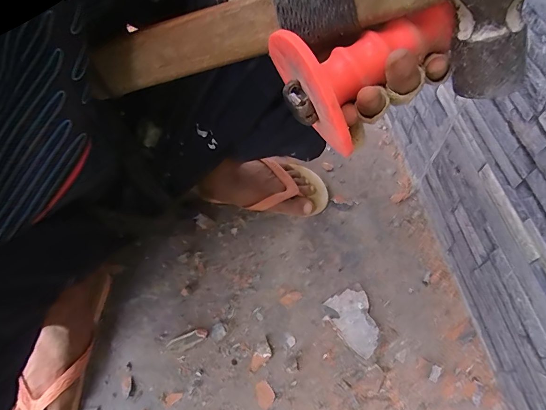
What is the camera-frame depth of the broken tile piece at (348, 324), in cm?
48.4
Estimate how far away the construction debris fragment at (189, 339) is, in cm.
47.5
